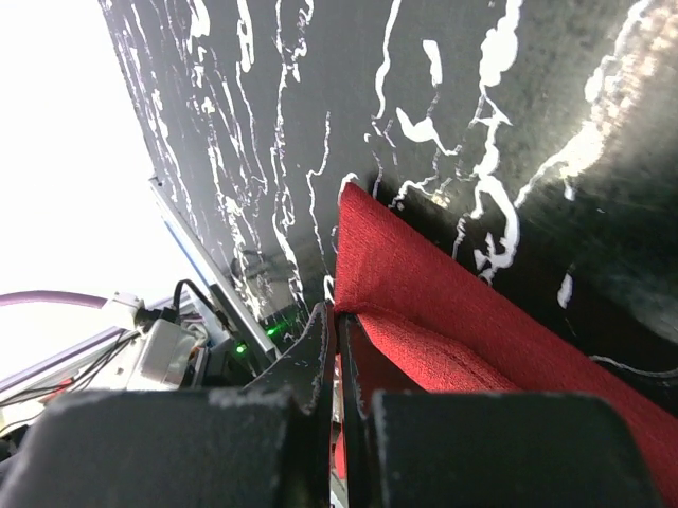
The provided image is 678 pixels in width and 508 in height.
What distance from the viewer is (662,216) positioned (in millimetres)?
81

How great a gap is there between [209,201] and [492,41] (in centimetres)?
31.6

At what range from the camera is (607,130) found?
0.269 feet

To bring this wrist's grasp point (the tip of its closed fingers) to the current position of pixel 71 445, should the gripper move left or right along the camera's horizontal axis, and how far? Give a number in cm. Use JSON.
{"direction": "left", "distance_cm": 1.9}

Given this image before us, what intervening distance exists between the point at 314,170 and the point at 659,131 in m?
0.134

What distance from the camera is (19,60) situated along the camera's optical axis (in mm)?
414

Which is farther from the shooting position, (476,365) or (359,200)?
(359,200)

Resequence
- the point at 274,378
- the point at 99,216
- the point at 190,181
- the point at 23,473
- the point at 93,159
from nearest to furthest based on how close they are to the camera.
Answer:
the point at 23,473, the point at 274,378, the point at 190,181, the point at 93,159, the point at 99,216

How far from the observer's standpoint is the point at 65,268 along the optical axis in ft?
2.029

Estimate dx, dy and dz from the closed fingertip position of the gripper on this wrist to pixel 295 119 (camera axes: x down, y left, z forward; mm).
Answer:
(-81, 19, 33)

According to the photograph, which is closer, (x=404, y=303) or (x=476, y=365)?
(x=476, y=365)

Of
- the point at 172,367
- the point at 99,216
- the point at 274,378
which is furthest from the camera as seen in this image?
the point at 99,216

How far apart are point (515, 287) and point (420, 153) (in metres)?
0.049

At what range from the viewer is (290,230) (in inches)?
9.56

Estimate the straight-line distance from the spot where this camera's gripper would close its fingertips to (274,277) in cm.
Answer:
16.9

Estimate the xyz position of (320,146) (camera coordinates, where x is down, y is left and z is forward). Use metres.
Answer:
(-0.047, 0.010, 0.174)

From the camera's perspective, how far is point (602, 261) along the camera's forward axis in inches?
3.74

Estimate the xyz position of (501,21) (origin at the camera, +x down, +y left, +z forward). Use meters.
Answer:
(-0.052, -0.034, 0.089)

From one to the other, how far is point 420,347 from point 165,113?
330 mm

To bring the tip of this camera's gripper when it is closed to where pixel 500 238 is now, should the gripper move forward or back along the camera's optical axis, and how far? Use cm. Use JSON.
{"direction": "back", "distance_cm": 3.3}

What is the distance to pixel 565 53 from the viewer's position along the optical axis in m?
0.082

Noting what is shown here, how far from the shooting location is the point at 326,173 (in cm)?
18.0

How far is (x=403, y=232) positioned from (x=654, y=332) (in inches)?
2.96

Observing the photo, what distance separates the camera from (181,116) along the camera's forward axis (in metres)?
0.324

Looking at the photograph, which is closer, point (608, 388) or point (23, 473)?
point (23, 473)

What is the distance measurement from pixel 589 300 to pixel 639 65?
0.177 ft

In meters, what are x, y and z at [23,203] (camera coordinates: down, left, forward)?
(-0.069, 0.401, 0.515)
